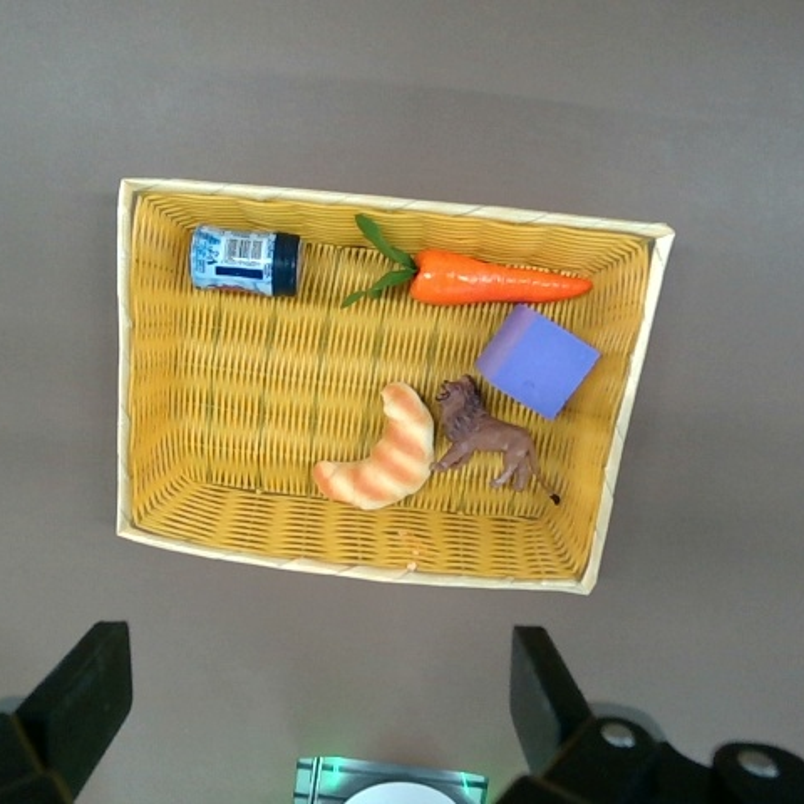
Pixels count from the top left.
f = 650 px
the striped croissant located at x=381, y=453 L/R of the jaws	Right.
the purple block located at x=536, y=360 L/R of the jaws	Right.
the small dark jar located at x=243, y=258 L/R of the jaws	Left.
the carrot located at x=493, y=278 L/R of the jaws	Right.
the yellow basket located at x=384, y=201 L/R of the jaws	Right.
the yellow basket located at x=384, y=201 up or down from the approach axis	Up.
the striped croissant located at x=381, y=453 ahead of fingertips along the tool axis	37 centimeters.
